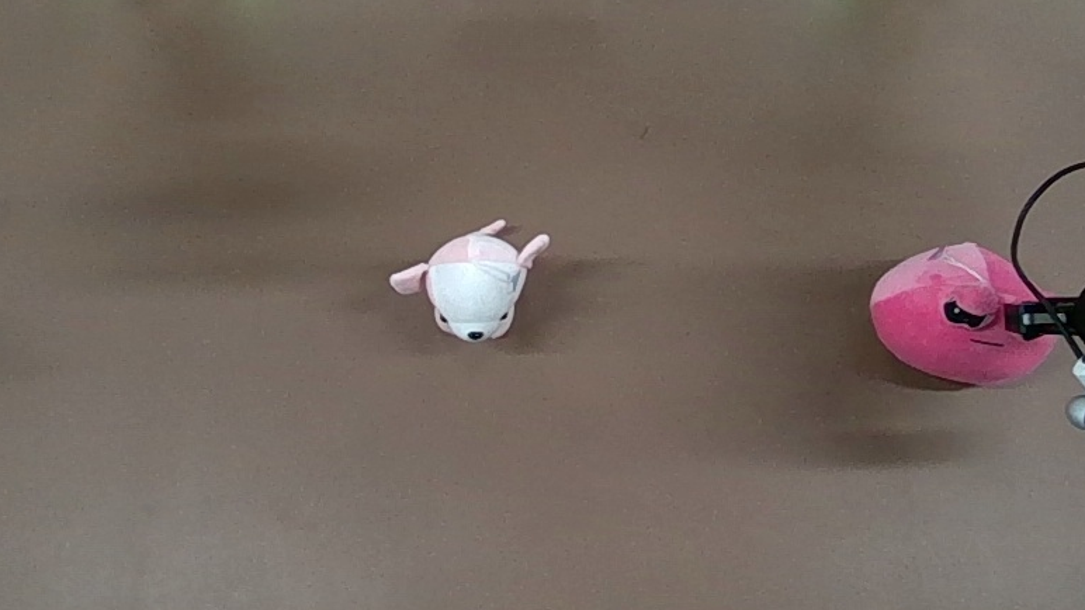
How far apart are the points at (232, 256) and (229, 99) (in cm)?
22.3
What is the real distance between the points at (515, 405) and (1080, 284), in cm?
69.5
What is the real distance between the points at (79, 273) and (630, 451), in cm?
70.5
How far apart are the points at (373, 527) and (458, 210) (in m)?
0.39
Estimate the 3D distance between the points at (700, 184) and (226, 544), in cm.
70.0
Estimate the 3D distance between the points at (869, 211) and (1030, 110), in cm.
26.6
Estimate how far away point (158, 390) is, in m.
1.09
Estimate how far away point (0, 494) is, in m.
1.05
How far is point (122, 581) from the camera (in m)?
1.01
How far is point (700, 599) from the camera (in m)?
1.00
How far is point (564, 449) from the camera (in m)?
1.06
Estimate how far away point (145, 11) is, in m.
1.27
